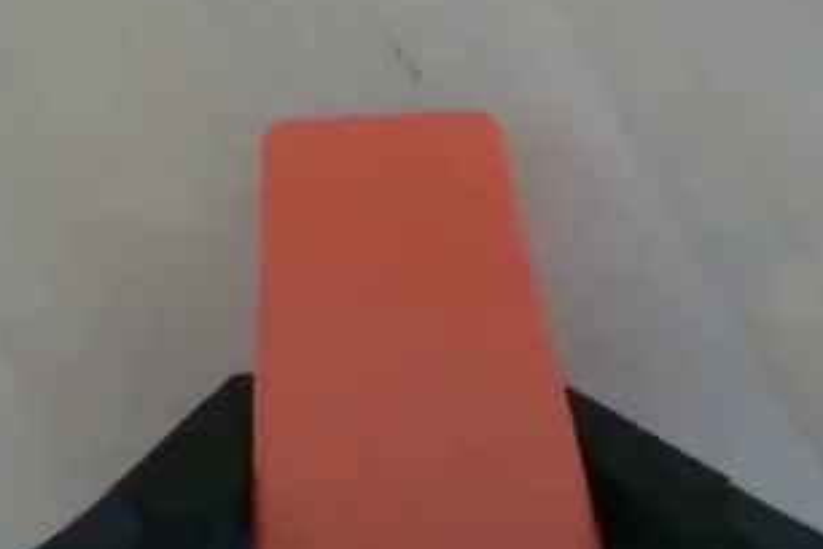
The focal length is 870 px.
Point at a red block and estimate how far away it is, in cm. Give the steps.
Position in the image: (402, 356)
Opposite edges: (256, 357), (552, 347)
Size in the image = sqrt((552 - 256)^2 + (357 - 347)^2) = 296 px
Real size ≈ 2.8 cm
Distance = focal length * real size / size in the image = 870 * 2.8 / 296 = 8.2 cm
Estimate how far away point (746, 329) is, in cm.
11.6
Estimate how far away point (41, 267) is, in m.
0.13
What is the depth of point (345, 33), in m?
0.12
